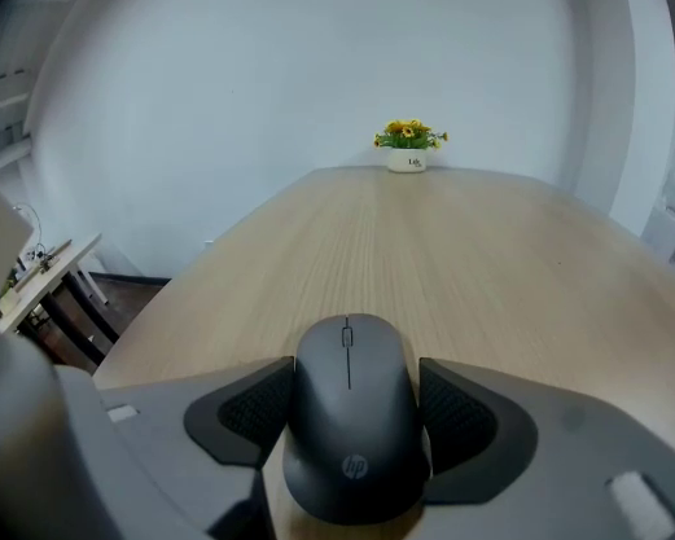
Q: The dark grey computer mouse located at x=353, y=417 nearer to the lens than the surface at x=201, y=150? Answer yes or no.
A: Yes.
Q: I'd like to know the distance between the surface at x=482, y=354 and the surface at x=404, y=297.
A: 0.072 m
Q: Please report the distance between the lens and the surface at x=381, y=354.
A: It's about 0.091 m away.
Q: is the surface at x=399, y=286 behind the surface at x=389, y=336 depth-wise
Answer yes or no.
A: Yes.
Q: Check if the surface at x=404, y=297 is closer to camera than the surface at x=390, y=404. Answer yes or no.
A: No.
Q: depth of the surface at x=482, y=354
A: 0.101 m or so.
